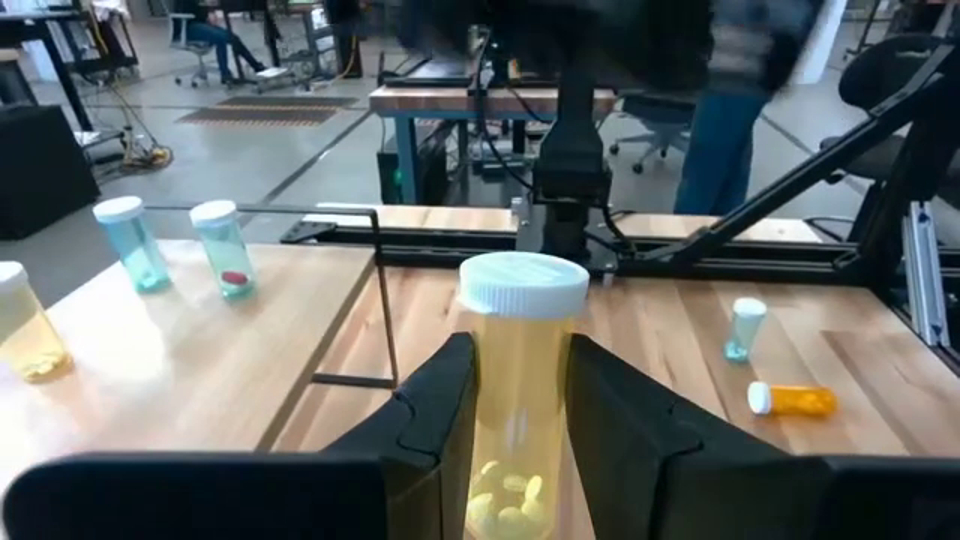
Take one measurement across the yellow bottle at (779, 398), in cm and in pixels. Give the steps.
Real size: about 6.8 cm
Opposite edges: (749, 397), (834, 400)
Size in pixels = sqrt((834 - 749)^2 + (400 - 397)^2) = 85 px
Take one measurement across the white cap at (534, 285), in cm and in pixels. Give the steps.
Real size: about 2.6 cm
Opposite edges: (461, 285), (587, 285)
Size in pixels = 587 - 461 = 126 px
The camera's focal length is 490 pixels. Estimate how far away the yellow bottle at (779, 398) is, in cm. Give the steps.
Distance from the camera = focal length * real size / size in pixels = 490 * 6.8 / 85 = 39.2 cm
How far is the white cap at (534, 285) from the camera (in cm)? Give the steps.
Distance from the camera = focal length * real size / size in pixels = 490 * 2.6 / 126 = 10.1 cm
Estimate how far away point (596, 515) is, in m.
0.084
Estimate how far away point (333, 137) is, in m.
3.779
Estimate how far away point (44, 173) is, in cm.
257.0
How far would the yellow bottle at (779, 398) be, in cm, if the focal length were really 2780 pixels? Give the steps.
Distance from the camera = focal length * real size / size in pixels = 2780 * 6.8 / 85 = 222.4 cm
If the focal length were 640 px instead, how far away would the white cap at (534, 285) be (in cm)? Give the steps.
Distance from the camera = focal length * real size / size in pixels = 640 * 2.6 / 126 = 13.2 cm
